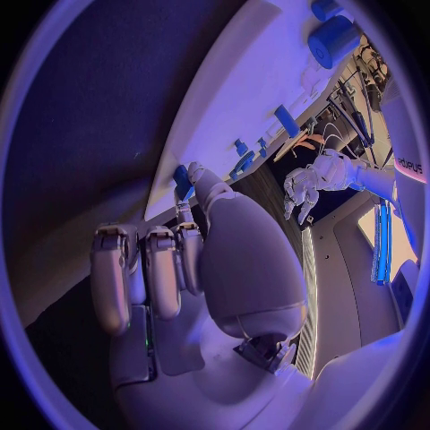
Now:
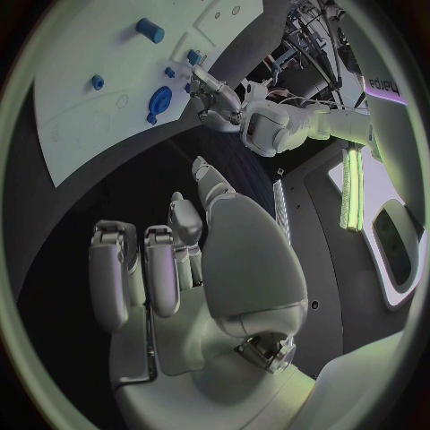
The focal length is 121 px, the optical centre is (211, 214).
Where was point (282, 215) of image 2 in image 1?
[310, 262]
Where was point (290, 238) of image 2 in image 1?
[318, 290]
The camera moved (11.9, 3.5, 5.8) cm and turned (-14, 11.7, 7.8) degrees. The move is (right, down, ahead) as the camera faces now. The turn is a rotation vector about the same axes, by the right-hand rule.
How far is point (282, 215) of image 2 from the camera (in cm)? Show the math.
Same point in image 1: (310, 262)
Lens distortion: too large to triangulate
Estimated depth ≈ 197.6 cm
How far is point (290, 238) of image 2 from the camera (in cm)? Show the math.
Same point in image 1: (318, 290)
Lens distortion: too large to triangulate
Estimated depth ≈ 157.9 cm
